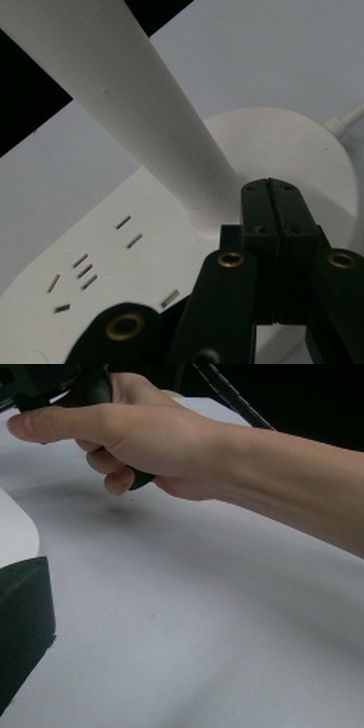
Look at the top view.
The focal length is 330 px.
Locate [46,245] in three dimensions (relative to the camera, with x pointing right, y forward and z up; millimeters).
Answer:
(-82, 218, -39)

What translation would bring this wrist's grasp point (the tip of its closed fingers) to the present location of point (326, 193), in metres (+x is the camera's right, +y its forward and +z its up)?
(0.025, 0.001, 0.002)

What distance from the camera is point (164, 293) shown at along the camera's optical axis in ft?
0.40

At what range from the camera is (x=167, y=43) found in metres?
0.29

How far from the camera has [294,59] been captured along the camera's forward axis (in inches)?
7.92

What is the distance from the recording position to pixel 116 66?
0.07 m

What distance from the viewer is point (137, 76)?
7.5 centimetres

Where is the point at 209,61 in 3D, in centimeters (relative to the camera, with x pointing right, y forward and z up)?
(2.1, 24.4, 8.9)

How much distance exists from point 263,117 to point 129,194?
0.233 feet

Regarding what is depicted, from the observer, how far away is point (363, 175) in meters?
0.14

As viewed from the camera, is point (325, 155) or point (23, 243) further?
point (23, 243)

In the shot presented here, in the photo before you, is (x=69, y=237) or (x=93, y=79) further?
(x=69, y=237)

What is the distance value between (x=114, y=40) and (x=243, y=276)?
0.176ft

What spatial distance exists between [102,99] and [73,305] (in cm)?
9.6

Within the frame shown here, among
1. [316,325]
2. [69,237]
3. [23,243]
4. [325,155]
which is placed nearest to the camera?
[316,325]

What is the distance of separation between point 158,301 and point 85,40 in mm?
90

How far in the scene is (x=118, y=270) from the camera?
0.14 m

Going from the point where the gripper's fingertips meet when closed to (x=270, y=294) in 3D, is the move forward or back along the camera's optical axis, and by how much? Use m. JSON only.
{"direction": "back", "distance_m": 0.037}

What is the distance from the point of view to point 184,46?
0.27m

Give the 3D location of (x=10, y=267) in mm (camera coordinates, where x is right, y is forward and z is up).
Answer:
(-105, 223, -53)

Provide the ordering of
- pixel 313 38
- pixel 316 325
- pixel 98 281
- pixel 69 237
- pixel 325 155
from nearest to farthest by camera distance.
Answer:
pixel 316 325, pixel 325 155, pixel 98 281, pixel 69 237, pixel 313 38

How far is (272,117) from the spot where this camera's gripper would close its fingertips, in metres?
0.05

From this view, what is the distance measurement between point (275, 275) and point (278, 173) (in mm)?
62

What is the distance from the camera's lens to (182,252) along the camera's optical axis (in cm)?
12.7

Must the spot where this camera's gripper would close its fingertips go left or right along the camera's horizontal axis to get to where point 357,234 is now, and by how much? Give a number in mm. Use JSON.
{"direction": "right", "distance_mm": 32}
